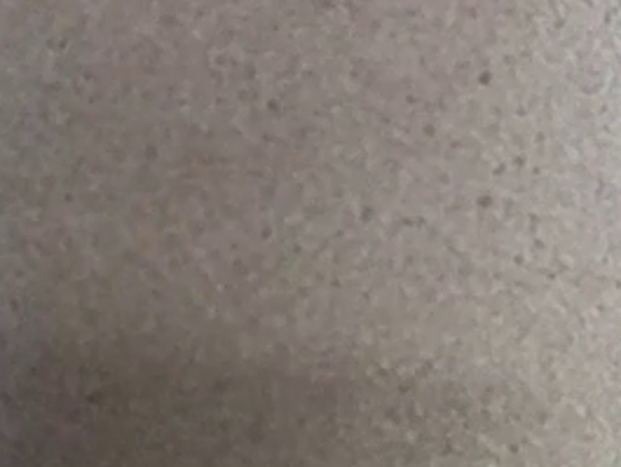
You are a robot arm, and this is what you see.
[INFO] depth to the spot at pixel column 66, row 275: 2.6 in
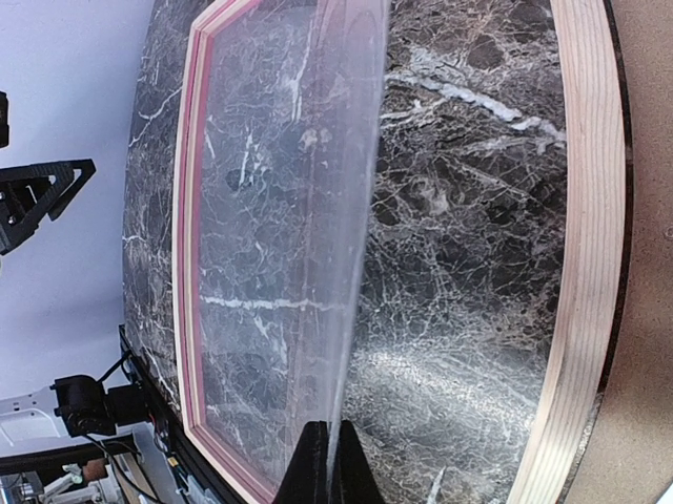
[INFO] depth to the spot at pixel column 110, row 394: 17.5 in
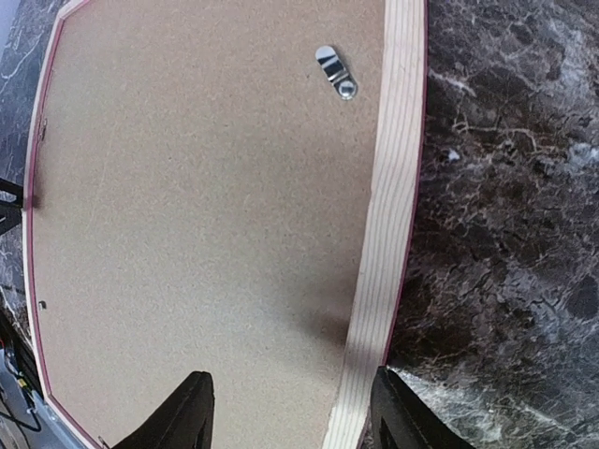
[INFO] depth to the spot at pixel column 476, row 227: 4.1 in
